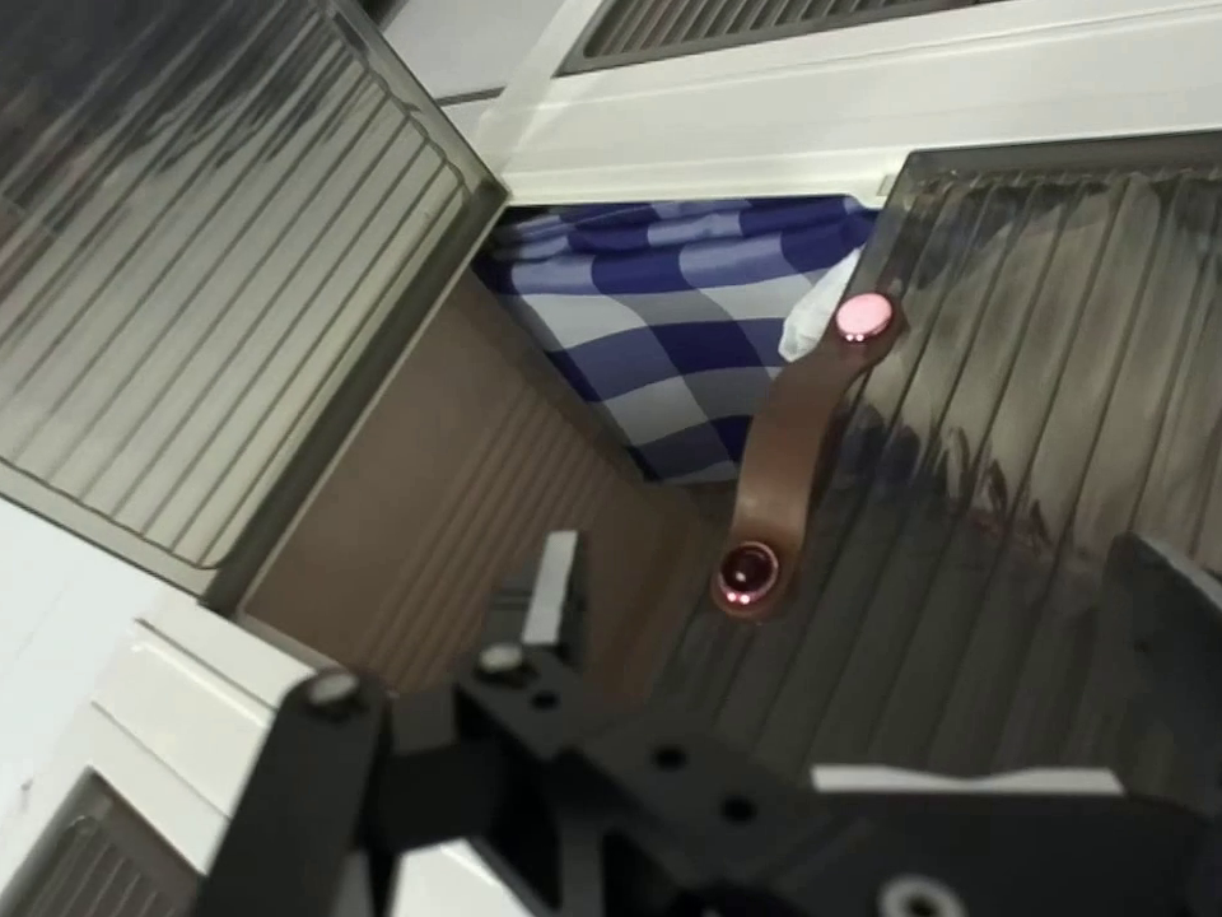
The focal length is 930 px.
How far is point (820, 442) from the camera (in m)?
0.23
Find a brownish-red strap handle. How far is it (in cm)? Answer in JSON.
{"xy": [786, 450], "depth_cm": 22.9}
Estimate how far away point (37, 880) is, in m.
0.30
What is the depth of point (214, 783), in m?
0.27
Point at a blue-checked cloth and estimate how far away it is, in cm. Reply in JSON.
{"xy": [649, 288], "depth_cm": 38.3}
